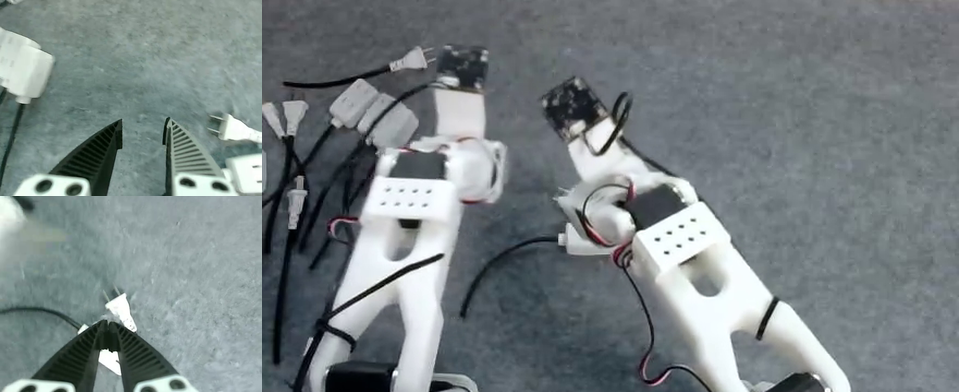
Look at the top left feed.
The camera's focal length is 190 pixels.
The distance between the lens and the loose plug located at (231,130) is 0.168 meters.
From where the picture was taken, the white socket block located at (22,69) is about 0.172 meters away.
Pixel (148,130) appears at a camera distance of 0.183 meters.
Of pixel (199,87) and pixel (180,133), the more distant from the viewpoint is pixel (199,87).
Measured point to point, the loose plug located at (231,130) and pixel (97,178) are 0.137 meters apart.
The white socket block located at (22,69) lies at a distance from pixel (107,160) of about 0.127 meters.
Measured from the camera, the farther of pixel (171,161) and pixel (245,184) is pixel (245,184).
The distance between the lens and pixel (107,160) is 0.100 meters.
